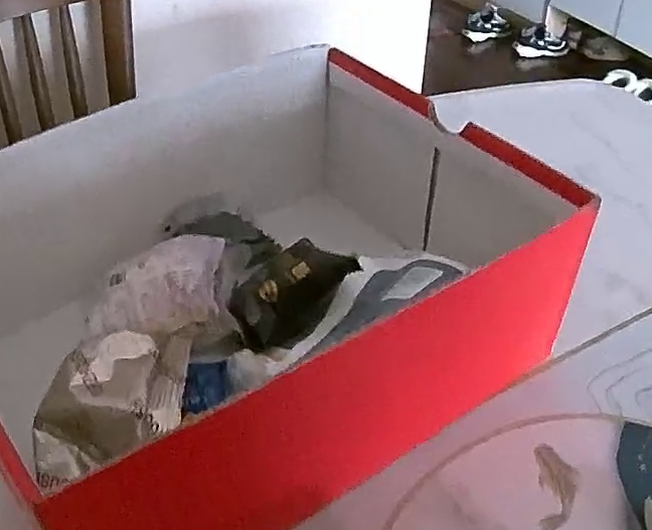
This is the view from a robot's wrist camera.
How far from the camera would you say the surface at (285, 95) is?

About 18.1 inches from the camera.

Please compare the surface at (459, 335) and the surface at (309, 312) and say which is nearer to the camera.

Should be the surface at (459, 335).

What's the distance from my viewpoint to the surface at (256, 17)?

Roughly 49.0 inches from the viewpoint.

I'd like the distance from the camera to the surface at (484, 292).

About 12.1 inches from the camera.

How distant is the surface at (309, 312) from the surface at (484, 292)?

I get 4.2 inches.

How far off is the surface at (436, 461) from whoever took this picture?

13.8 inches.

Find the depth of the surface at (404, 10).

Depth: 55.2 inches.

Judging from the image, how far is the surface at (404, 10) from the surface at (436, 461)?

That's roughly 47.6 inches.

